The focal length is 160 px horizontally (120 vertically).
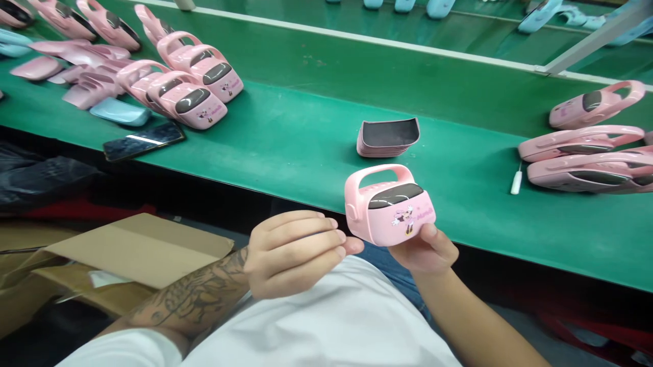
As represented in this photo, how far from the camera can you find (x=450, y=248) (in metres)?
0.184

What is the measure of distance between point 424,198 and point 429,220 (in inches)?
1.35

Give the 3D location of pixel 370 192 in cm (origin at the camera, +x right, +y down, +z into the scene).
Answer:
(5.2, 1.4, 18.8)

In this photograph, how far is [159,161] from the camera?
366 millimetres

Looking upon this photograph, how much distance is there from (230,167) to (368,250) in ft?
1.430

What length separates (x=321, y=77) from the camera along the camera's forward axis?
475 mm

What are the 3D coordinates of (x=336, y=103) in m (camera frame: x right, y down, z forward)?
(0.029, -0.289, 0.435)

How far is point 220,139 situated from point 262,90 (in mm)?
226

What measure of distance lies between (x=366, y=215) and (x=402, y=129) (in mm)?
255

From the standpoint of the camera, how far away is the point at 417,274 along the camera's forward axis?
226mm

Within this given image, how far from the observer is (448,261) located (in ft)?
0.620

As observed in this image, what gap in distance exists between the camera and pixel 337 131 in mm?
399

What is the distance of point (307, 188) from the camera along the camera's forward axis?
344 millimetres

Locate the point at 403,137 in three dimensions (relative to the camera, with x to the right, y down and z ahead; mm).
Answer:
(150, -120, 311)

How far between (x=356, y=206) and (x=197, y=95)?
44.4 centimetres

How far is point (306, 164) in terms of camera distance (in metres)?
0.364

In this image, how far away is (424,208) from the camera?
0.189 metres

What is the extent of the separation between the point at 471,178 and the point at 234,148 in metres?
0.554
